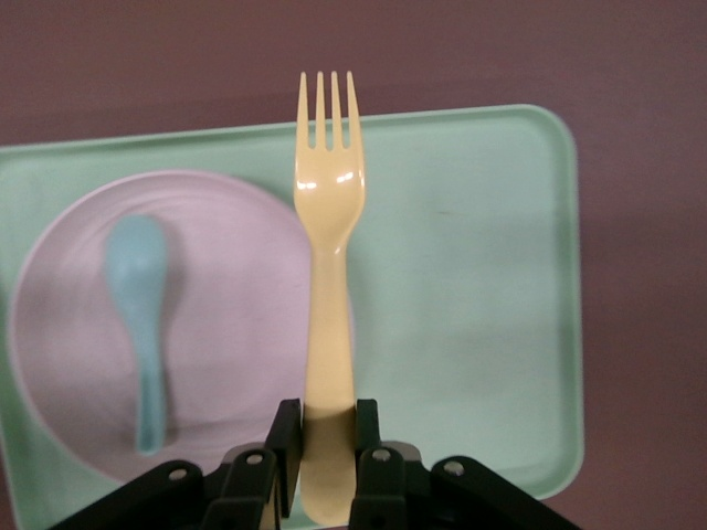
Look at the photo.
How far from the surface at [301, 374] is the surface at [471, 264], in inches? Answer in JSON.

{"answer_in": 5.2}

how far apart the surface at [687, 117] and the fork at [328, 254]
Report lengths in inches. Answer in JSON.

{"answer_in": 11.0}

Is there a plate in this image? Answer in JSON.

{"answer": true}

